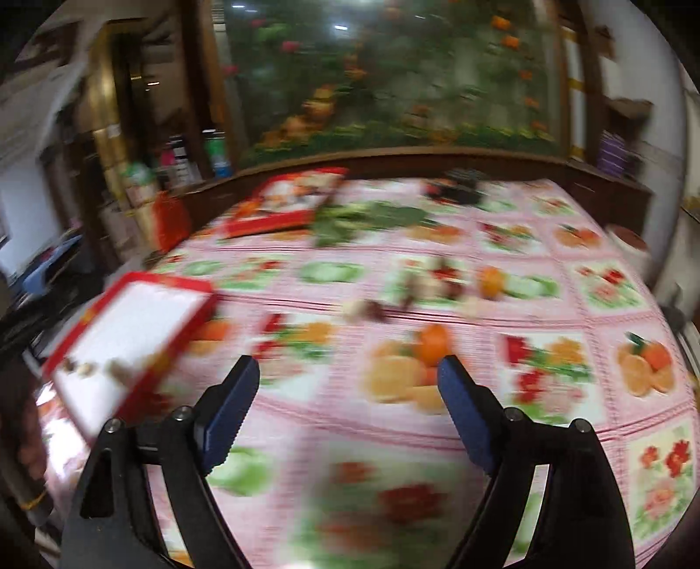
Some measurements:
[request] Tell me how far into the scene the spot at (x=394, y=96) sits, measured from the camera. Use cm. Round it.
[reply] 104 centimeters
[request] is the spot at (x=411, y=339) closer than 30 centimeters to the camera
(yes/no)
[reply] Yes
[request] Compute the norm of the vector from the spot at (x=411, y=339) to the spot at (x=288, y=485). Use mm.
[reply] 159 millimeters
